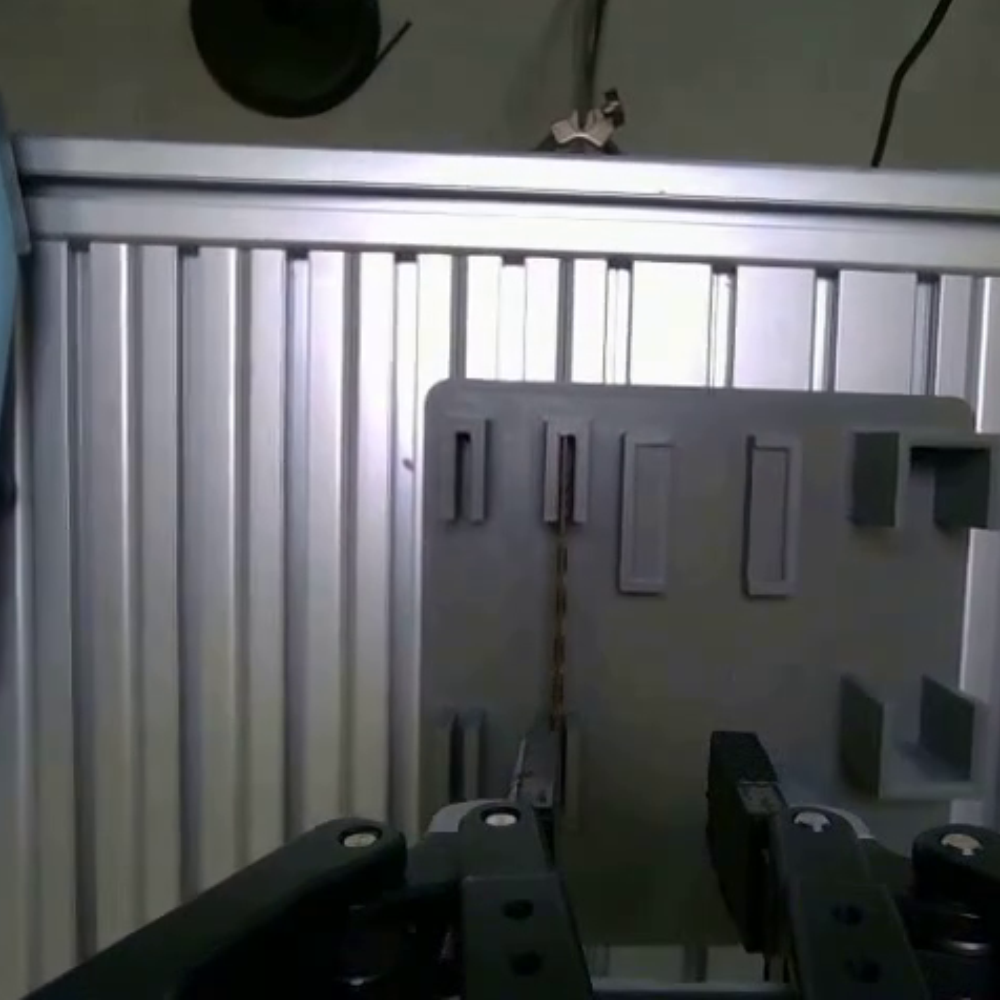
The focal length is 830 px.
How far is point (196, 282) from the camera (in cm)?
30.5
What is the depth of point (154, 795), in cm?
31.5
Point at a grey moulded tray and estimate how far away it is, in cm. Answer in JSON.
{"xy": [769, 538], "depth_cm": 30.5}
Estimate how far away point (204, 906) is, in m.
0.091
